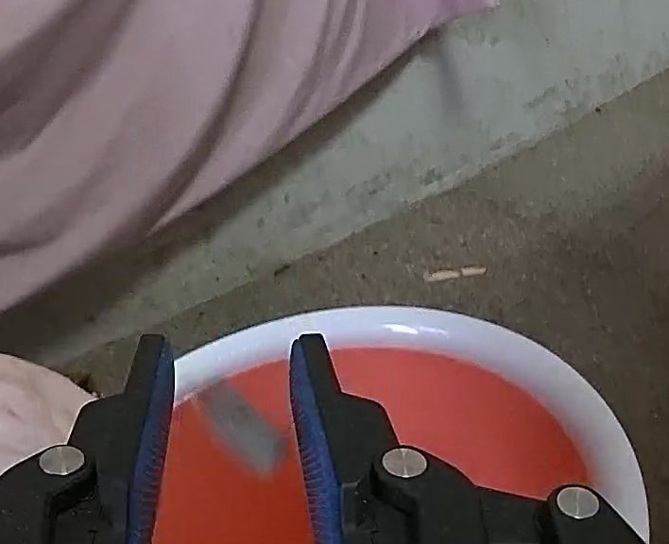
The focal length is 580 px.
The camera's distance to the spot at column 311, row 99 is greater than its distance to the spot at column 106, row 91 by 15.8 cm.
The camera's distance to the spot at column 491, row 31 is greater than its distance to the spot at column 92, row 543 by 119.7 cm.
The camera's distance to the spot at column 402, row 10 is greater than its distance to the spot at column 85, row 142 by 15.8 cm.
